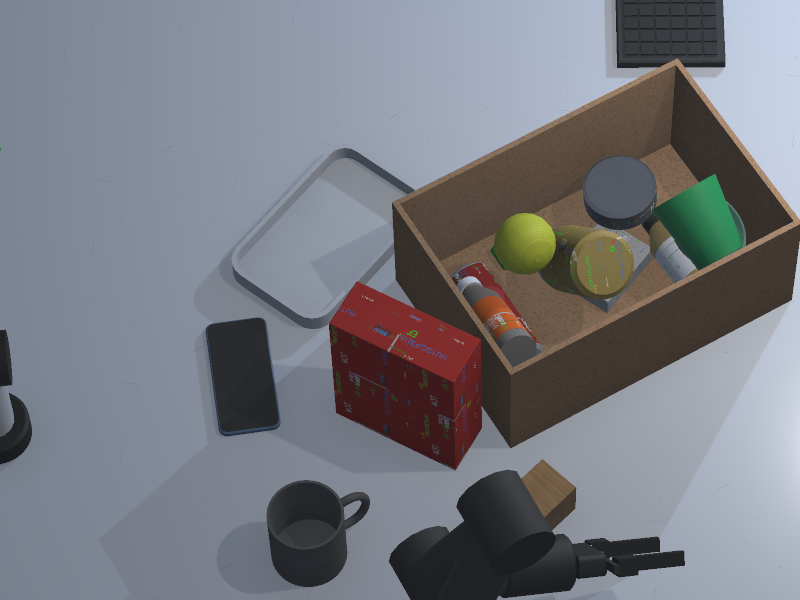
| camera range to the can seen at (619, 192) | 4.2 metres. |
| estimated depth of the spot at pixel (157, 444) | 4.2 metres. |
| the mug seen at (310, 531) depth (from camera) | 4.1 metres. |
| the spot at pixel (332, 49) depth value | 4.4 metres. |
| the cup seen at (700, 222) distance from viewpoint | 4.1 metres. |
| the spot at pixel (334, 269) distance to camera | 4.3 metres. |
